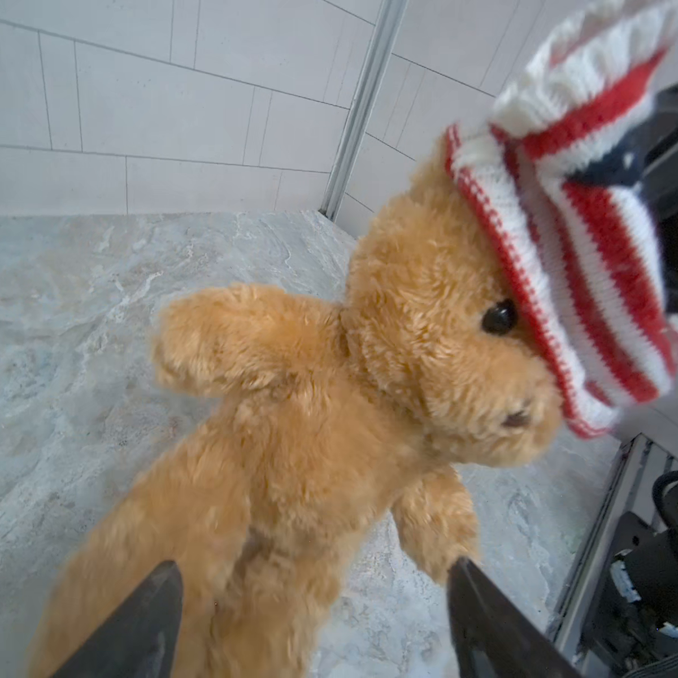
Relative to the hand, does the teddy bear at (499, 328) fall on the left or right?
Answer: right
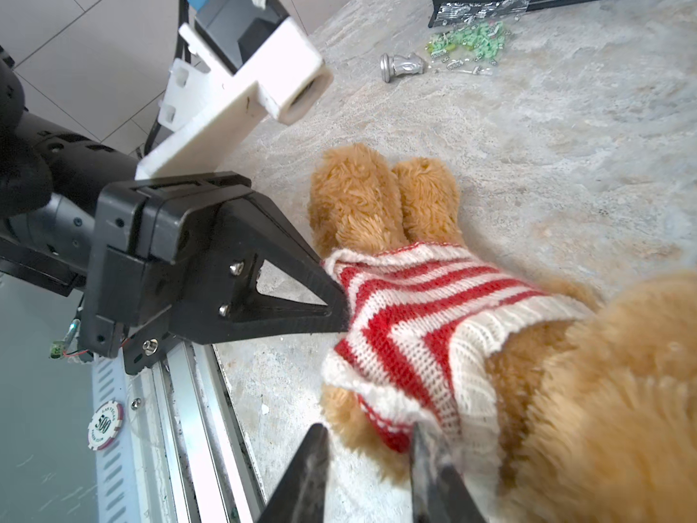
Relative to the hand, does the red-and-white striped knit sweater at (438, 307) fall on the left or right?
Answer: right
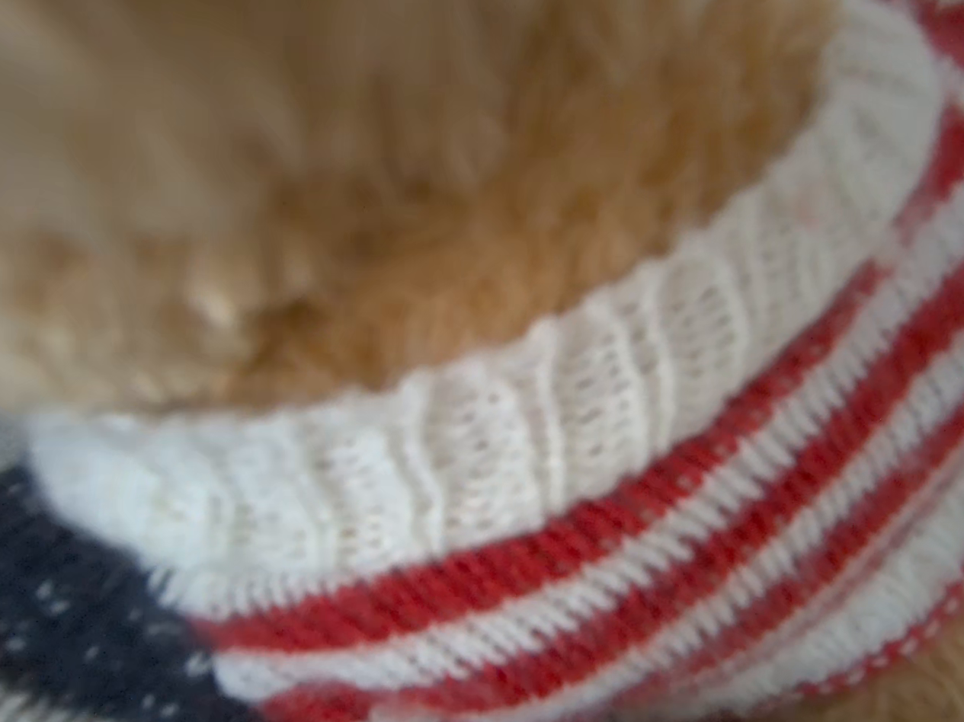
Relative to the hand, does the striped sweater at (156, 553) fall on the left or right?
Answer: left
